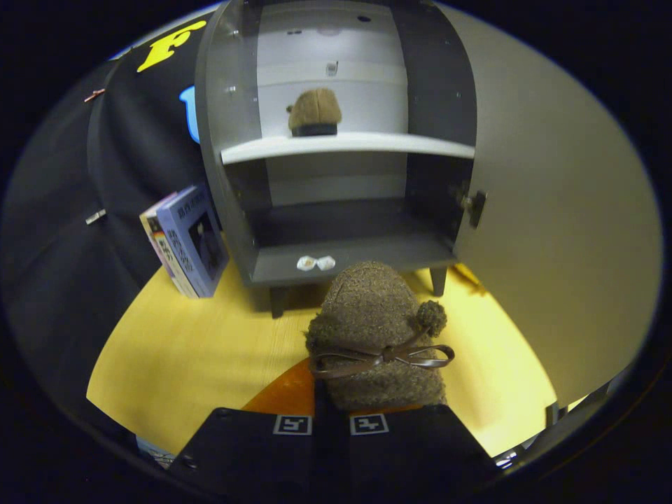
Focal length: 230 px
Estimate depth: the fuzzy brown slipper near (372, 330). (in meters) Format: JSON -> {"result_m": 0.123}
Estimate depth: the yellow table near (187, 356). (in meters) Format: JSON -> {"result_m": 0.324}
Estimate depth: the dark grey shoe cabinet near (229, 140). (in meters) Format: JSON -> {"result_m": 0.246}
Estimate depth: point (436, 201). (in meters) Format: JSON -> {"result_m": 0.417}
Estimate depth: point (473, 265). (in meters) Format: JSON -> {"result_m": 0.305}
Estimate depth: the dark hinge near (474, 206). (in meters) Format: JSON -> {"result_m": 0.280}
